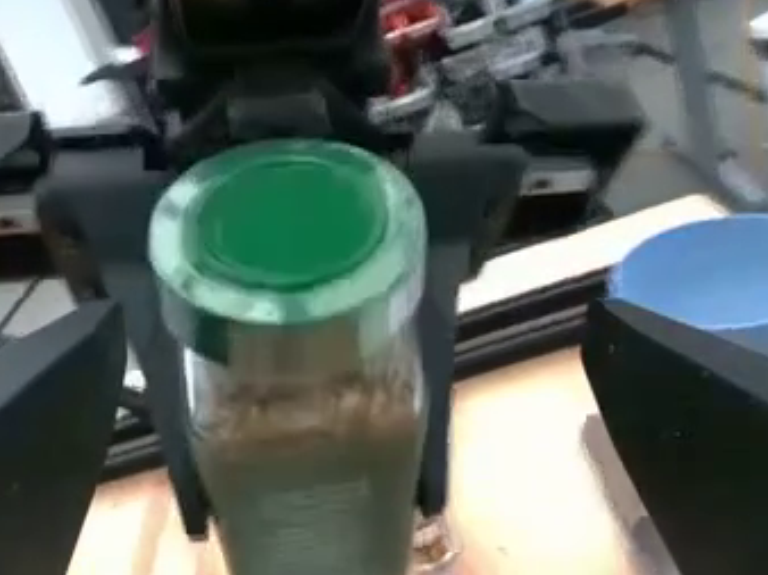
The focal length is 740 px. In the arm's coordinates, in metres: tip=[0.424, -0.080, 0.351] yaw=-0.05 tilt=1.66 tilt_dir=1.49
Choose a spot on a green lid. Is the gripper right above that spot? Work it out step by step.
Green lid: at (287, 226)
Spot straight below the gripper: (351, 326)
Gap right in the picture ≈ -0.006 m
Gap up in the picture ≈ 0.013 m
Picture right, in the arm's axes = (cos(yaw), sin(yaw)) = (cos(-0.05), sin(-0.05)) = (0.999, -0.050)
Picture up, in the arm's axes = (-sin(yaw), cos(yaw)) = (0.050, 0.999)
Move = gap right × picture right + gap up × picture up = -0.006 × (0.999, -0.050) + 0.013 × (0.050, 0.999) = (-0.005, 0.013) m
New position = tip + move = (0.424, -0.080) + (-0.005, 0.013) = (0.419, -0.067) m
Length of the move = √((-0.005)² + 0.013²) = 0.014 m
Lined up (within 0.02 m)? 0.014 < 0.02, so yes
